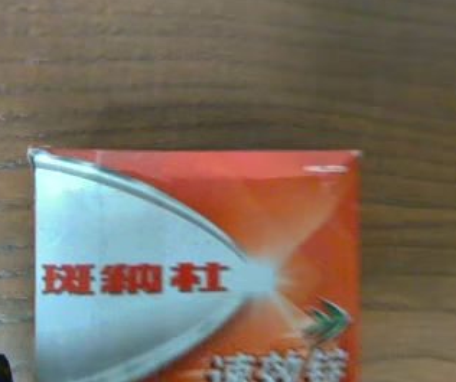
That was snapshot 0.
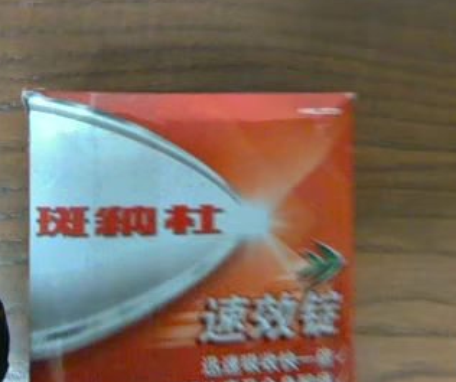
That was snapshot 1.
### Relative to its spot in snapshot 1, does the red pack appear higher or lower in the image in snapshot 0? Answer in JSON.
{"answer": "lower"}

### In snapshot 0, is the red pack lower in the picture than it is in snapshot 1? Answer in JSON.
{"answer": "yes"}

